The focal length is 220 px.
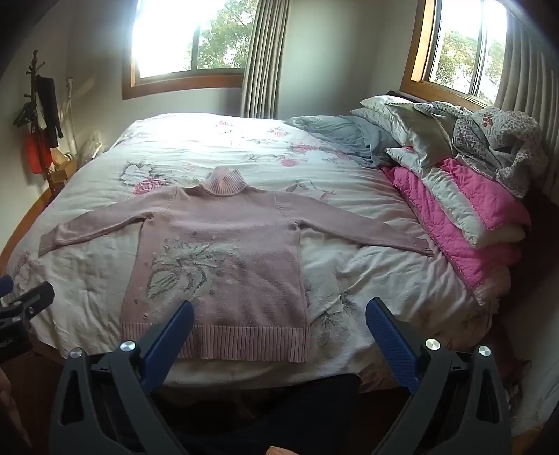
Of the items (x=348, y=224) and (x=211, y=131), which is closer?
(x=348, y=224)

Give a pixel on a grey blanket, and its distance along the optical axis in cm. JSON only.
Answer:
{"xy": [335, 134], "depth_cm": 118.9}

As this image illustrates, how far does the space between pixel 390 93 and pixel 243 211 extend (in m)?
1.77

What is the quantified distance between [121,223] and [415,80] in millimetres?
2109

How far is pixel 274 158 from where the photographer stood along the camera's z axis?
902 millimetres

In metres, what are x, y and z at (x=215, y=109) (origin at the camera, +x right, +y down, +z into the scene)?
(-0.666, -1.347, 1.880)

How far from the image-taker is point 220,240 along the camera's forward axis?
55.0cm

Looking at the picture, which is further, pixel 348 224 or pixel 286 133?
pixel 286 133

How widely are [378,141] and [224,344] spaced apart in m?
1.12

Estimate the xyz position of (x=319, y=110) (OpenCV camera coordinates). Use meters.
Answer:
(0.434, -1.368, 1.975)

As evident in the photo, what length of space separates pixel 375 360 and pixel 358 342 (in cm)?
6.7

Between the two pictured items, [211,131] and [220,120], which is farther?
[220,120]

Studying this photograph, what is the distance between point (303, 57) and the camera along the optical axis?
1.54 m

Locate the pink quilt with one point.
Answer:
(464, 213)

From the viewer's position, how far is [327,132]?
1.23 meters

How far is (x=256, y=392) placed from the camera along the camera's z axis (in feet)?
1.52

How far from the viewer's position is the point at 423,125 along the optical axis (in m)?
0.70

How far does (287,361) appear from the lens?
0.40m

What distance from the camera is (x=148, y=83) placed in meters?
1.51
